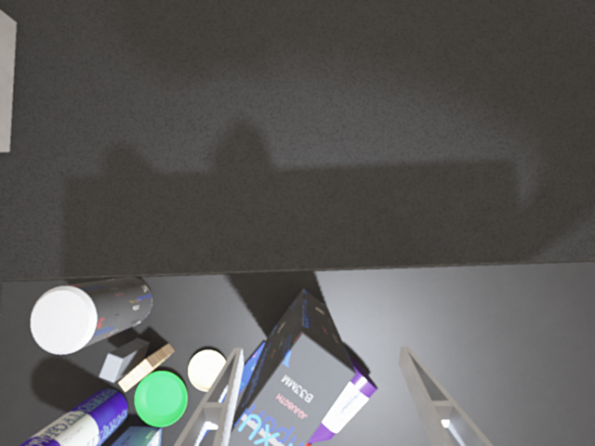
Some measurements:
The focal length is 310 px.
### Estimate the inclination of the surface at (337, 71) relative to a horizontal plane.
Roughly 0 deg.

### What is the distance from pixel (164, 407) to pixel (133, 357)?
Roughly 0.086 m.

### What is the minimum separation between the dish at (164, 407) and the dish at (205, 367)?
Roughly 0.010 m.

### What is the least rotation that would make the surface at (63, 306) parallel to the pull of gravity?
Roughly 90 deg.

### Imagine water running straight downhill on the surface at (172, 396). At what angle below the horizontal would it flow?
Roughly 0 deg.

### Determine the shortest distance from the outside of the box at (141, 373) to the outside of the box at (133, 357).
Roughly 0.005 m.

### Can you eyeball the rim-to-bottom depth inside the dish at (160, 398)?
Roughly 0.008 m.

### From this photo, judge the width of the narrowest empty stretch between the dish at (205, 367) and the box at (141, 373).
Roughly 0.027 m.

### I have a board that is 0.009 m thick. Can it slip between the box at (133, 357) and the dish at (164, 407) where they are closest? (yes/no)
Yes.

